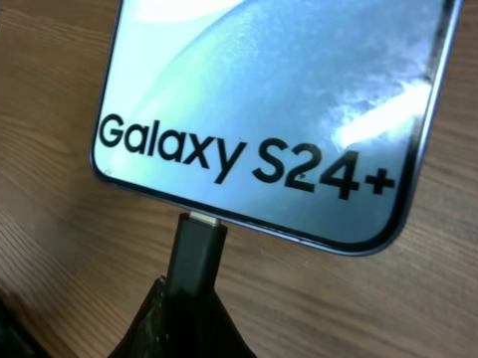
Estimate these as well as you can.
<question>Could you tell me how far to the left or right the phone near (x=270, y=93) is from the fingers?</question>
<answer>17 mm to the right</answer>
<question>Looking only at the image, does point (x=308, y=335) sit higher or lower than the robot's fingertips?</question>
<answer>lower</answer>
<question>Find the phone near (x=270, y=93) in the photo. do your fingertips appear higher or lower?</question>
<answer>lower</answer>
